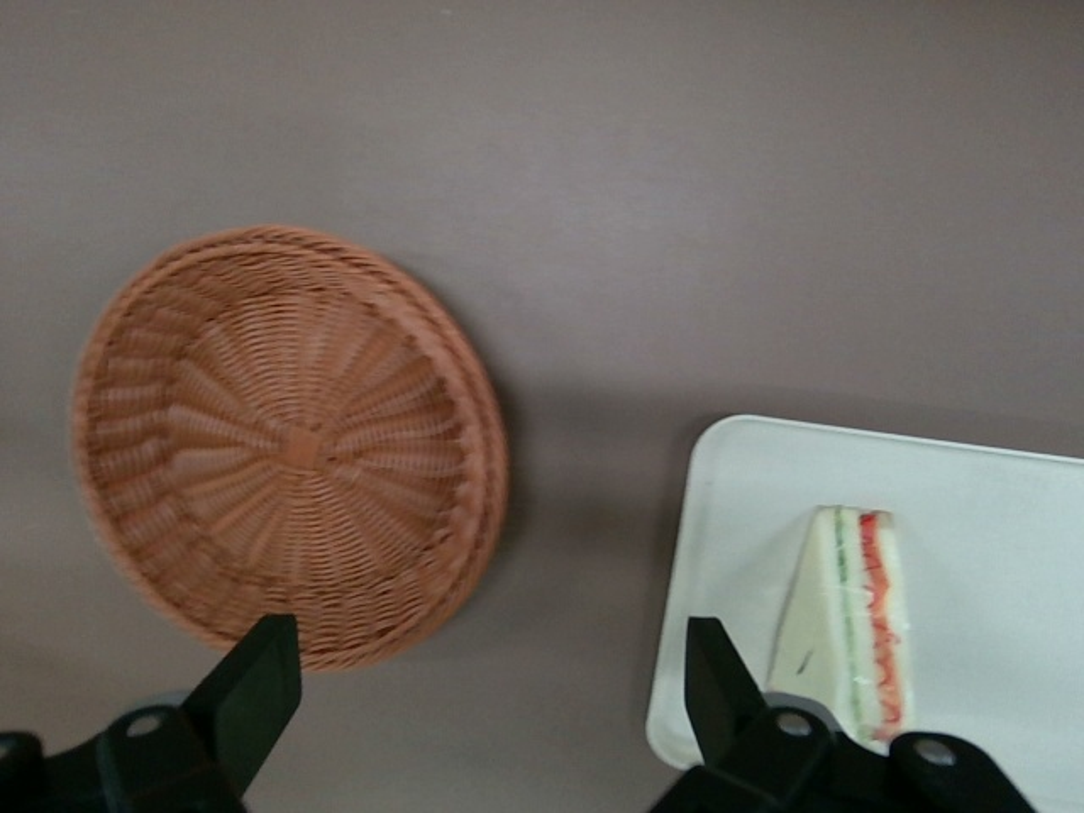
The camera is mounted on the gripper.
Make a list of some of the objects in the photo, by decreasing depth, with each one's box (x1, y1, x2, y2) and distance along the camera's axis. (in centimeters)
- wicker basket: [73, 227, 506, 671], 45.7 cm
- white tray: [647, 417, 1084, 813], 43.4 cm

